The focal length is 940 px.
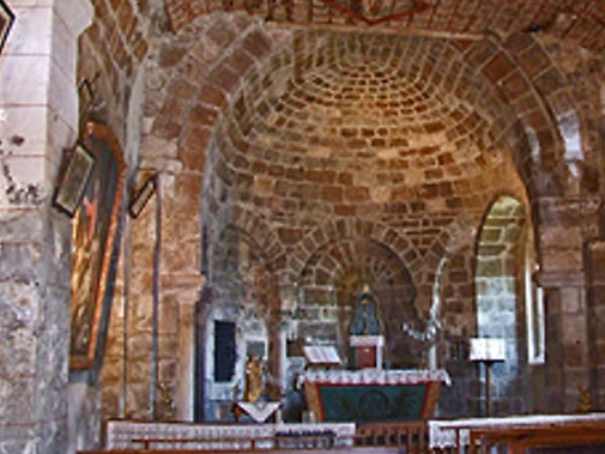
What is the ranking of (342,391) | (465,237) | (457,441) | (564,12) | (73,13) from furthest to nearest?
(465,237) > (342,391) > (564,12) > (457,441) > (73,13)

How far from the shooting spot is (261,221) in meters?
12.2

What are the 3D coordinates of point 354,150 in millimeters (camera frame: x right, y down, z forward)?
(711, -1055, 12855)

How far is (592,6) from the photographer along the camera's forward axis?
324 inches

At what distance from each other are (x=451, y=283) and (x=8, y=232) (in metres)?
8.78

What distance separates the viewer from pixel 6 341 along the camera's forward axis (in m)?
4.63

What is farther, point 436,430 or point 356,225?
point 356,225

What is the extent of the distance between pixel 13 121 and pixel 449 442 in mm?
4806

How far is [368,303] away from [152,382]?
4.98m

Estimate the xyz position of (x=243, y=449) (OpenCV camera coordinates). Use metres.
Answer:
(-0.36, 1.43, 6.22)

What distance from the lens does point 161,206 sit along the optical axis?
9.24 meters

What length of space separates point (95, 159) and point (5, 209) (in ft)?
3.71

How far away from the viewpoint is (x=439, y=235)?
12716 millimetres

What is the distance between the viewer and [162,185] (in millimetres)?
9221

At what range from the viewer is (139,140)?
8.88 meters

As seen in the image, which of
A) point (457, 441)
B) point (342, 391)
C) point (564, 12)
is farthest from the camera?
point (342, 391)

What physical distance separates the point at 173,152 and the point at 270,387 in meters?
3.75

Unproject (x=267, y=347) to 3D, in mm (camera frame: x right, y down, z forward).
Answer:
(-432, 1567, 12452)

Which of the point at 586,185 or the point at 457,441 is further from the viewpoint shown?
the point at 586,185

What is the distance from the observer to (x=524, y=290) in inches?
493

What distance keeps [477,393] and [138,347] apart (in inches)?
203

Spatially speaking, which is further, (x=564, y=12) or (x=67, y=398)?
(x=564, y=12)

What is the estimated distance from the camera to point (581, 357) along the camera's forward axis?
9.17 meters
